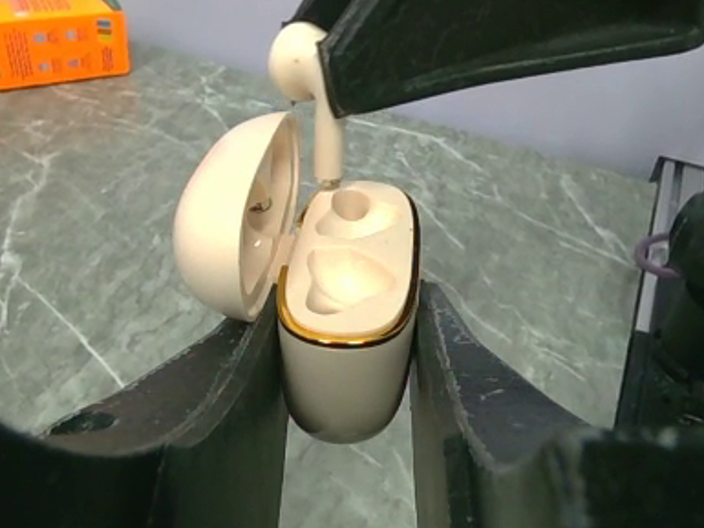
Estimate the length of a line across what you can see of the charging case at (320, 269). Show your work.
Physical span ≈ 4.9 cm
Edge pixels: (218, 142), (405, 374)
Apparent span = sqrt((405 - 218)^2 + (374 - 142)^2) = 298 px
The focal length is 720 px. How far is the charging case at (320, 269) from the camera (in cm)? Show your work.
Distance = focal length * physical span / apparent span = 720 * 4.9 / 298 = 11.8 cm
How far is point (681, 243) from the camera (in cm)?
41.9
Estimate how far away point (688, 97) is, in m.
0.69
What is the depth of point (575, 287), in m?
0.55
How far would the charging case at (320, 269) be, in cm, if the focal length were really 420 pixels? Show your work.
Distance = focal length * physical span / apparent span = 420 * 4.9 / 298 = 6.9 cm
